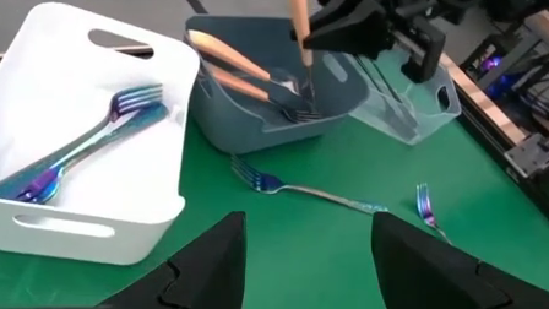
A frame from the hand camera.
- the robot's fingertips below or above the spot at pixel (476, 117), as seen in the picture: Below.
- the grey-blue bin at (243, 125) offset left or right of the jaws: Left by 40 millimetres.
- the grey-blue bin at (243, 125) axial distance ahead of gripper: 266 millimetres.
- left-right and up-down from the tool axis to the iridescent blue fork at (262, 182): Left by 23 millimetres and down by 108 millimetres.
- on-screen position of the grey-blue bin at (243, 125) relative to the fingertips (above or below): Above.
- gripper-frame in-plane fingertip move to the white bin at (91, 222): Left by 123 millimetres and down by 64 millimetres.
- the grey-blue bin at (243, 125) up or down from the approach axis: Down.
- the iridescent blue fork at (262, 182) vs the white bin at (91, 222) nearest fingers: The white bin.
